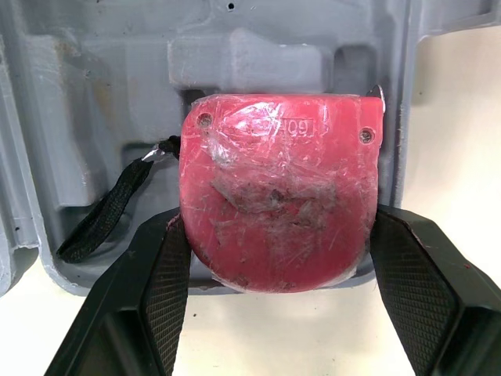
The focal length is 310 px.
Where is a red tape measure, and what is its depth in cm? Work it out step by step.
Position in the image: (278, 189)
Edges: (180, 188), (377, 196)
Span in the image = √((377 - 180)² + (196 - 188)²) = 197 px
Physical span ≈ 5.7 cm
Distance from the camera = focal length × physical span / span in the image = 310 × 5.7 / 197 = 9.0 cm
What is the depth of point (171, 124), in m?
0.105
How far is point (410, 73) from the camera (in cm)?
9.3
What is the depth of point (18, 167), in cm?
9.6
